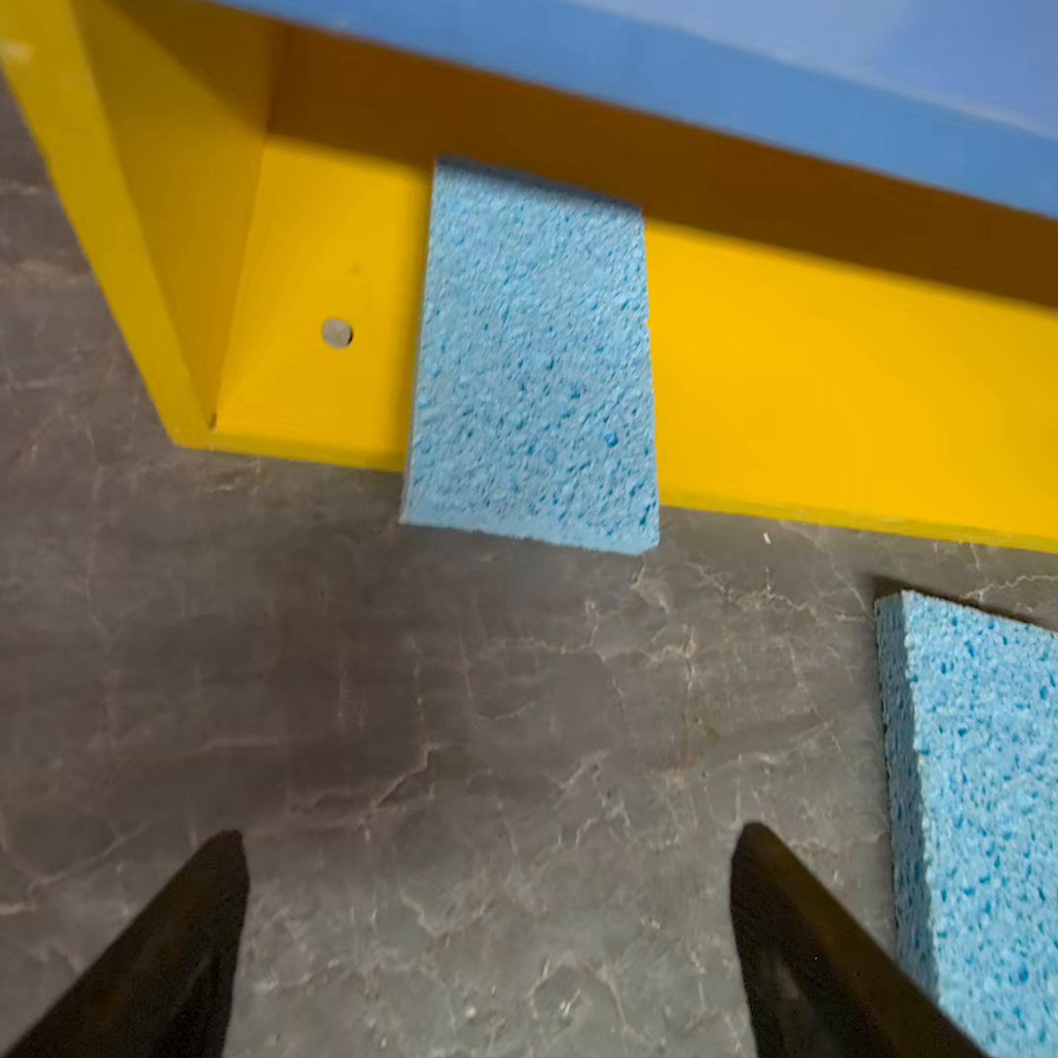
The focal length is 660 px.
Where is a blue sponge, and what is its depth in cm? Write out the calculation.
Pixel: (533, 355)
Opposite edges: (419, 345), (651, 368)
Span in pixels = sqrt((651 - 419)^2 + (368 - 345)^2) = 233 px
Real span ≈ 7.5 cm
Distance from the camera = focal length * real span / span in pixels = 660 * 7.5 / 233 = 21.2 cm
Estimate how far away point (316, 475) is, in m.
0.20
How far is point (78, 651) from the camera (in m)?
0.17
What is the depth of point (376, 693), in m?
0.18
